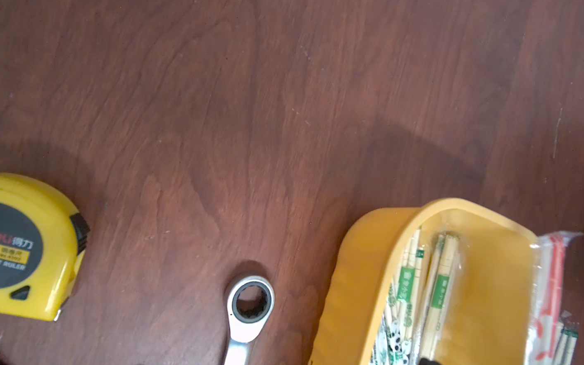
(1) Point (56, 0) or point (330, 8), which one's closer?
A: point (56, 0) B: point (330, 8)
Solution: A
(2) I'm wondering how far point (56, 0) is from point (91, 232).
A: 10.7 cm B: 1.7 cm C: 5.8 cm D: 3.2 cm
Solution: A
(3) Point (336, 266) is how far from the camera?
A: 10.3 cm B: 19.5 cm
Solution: B
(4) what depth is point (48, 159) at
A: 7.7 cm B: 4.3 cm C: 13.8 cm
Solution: C
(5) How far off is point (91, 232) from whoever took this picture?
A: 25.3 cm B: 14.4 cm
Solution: B
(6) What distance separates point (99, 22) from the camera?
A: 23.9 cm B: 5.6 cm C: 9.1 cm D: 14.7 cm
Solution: D
